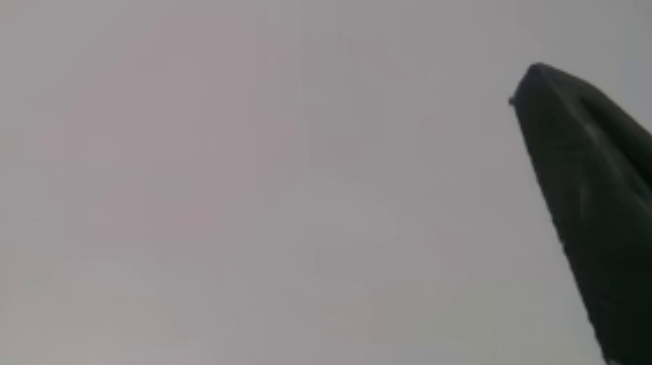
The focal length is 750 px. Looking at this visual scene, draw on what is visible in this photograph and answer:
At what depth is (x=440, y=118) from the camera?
0.34 metres

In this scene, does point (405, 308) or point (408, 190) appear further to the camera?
point (408, 190)

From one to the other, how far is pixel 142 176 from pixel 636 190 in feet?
0.71

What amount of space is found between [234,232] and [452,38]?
0.17 metres

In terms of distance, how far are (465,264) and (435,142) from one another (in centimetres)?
6.1

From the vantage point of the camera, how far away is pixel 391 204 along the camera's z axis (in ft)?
0.99

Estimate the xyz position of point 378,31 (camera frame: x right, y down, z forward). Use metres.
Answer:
(0.024, -0.074, 0.375)

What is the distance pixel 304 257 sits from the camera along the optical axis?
0.907 ft

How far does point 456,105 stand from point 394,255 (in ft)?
0.30

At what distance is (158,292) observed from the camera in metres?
0.25

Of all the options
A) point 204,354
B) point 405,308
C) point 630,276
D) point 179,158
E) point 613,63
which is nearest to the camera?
point 630,276

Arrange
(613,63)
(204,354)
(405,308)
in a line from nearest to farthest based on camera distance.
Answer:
1. (204,354)
2. (405,308)
3. (613,63)

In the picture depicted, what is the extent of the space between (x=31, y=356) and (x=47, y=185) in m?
0.07

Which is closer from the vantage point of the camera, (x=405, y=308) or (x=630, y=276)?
(x=630, y=276)

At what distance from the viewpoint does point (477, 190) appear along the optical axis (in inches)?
12.46

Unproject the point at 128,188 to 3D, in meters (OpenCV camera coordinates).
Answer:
(-0.075, 0.003, 0.278)

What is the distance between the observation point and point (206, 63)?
0.33m

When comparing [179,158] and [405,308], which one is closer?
[405,308]

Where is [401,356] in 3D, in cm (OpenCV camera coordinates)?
(2.3, 5.6, 26.0)

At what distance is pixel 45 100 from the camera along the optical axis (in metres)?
0.30

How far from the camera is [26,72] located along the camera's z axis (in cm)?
30.6

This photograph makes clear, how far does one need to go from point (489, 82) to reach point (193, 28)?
0.14m

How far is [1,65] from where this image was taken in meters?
0.31
